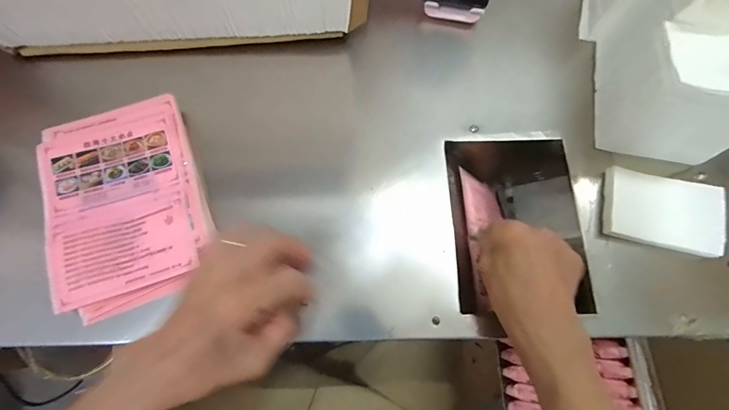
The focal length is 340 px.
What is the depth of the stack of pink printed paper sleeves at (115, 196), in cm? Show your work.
Endpoints: (89, 116), (145, 304)
Physical span ≈ 18.1 cm
Apparent span = sqrt((145 - 89)^2 + (304 - 116)^2) = 196 px
Distance from the camera = focal length * physical span / apparent span = 340 * 18.1 / 196 = 31.4 cm
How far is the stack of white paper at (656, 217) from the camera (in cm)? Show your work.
Endpoints: (603, 200), (726, 225)
Physical span ≈ 12.1 cm
Apparent span = sqrt((726 - 603)^2 + (225 - 200)^2) = 126 px
Distance from the camera = focal length * physical span / apparent span = 340 * 12.1 / 126 = 32.7 cm
